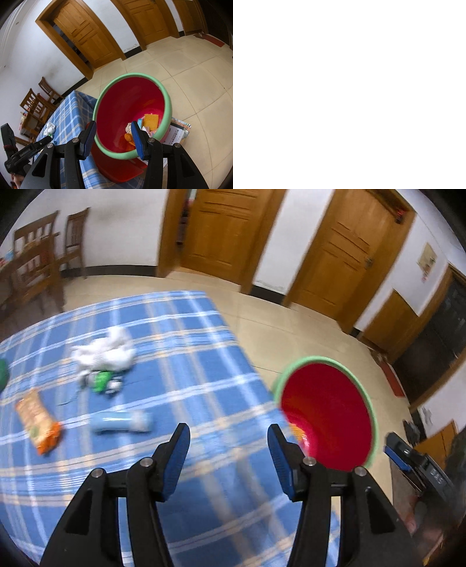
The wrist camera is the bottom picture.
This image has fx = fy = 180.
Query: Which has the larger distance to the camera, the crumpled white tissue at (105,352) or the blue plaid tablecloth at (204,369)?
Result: the blue plaid tablecloth
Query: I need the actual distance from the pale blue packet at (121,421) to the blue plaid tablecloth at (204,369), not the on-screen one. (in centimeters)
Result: 12.1cm
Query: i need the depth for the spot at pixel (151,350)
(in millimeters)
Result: 224mm
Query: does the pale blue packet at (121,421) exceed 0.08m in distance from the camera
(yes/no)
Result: yes
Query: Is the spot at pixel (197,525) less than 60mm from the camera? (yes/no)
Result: no
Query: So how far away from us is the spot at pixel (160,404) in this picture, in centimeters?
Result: 18.3cm
